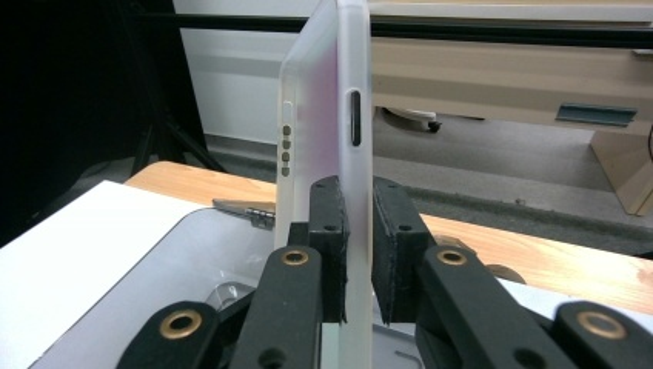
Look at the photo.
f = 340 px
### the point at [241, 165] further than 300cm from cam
no

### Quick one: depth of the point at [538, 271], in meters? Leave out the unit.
0.363

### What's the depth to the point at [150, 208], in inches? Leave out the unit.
17.5

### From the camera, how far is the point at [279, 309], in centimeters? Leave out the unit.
5.5

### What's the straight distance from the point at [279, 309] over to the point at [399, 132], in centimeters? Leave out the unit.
184.4

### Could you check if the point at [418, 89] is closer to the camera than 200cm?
yes

